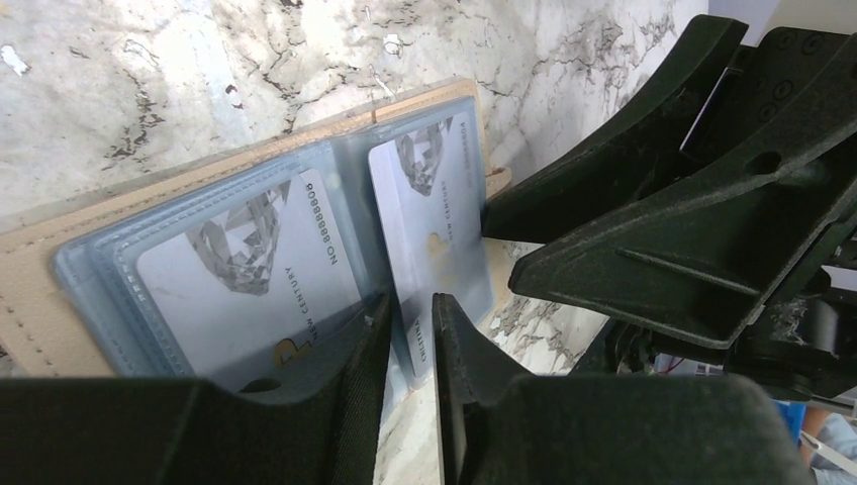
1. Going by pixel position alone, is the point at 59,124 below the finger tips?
no
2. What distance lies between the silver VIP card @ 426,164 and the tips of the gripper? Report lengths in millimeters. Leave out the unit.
47
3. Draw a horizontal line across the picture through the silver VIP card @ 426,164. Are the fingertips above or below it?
below
